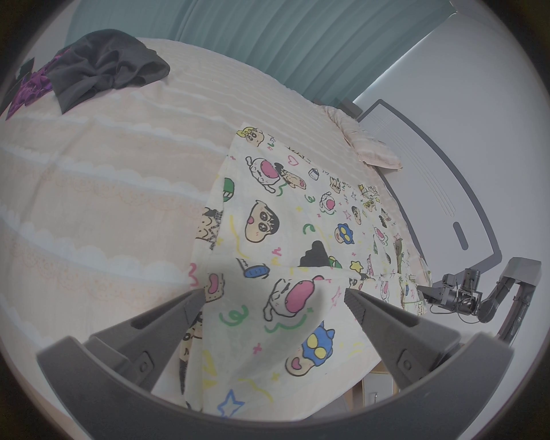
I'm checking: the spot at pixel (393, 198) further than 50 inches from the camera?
No.
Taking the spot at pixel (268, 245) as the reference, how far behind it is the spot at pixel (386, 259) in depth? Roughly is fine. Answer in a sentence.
The spot at pixel (386, 259) sits 6 inches further back.
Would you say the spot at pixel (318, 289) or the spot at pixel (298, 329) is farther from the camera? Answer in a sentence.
The spot at pixel (318, 289), it's more distant.
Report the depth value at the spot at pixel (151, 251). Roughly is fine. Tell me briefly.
Depth: 4 inches.
